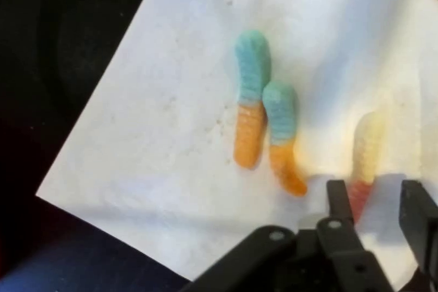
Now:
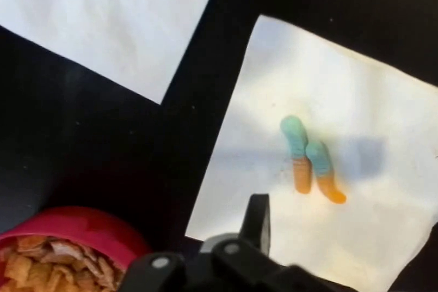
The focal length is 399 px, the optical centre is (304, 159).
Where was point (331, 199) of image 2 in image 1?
[284, 186]
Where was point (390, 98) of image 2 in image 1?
[414, 41]
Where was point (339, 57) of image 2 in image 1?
out of view
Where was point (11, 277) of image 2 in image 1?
out of view
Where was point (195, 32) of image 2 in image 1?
out of view
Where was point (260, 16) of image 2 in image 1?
out of view
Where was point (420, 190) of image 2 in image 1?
hidden
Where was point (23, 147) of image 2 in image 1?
out of view
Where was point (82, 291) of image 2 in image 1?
out of view
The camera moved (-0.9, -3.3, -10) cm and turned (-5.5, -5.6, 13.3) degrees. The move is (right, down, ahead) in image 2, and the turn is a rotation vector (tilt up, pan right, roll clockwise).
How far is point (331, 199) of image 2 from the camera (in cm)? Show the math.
In image 1: (284, 186)
Lens distortion: small
Without the rotation = (284, 186) rotated by (5.5, 5.6, -13.3) degrees = (325, 147)
Shift in y = 147 - 199 = -52 px
Pixels from centre = 147 - 159 = -12 px
Depth = (focal length * move down - pixels from centre * move ahead) / shift = (399 * (-3.3) - (-12) * (-10)) / (-52) = (-1316.7 - 120) / (-52) = -1436.7 / (-52) = 27.6 cm
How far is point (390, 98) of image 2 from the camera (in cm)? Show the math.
In image 1: (414, 41)
Lens distortion: small
Without the rotation = (414, 41) rotated by (5.5, 5.6, -13.3) degrees = (425, -35)
Shift in y = -35 - 98 = -133 px
Pixels from centre = -35 - 159 = -194 px
Depth = (focal length * move down - pixels from centre * move ahead) / shift = (399 * (-3.3) - (-194) * (-10)) / (-133) = (-1316.7 - 1940) / (-133) = -3256.7 / (-133) = 24.5 cm
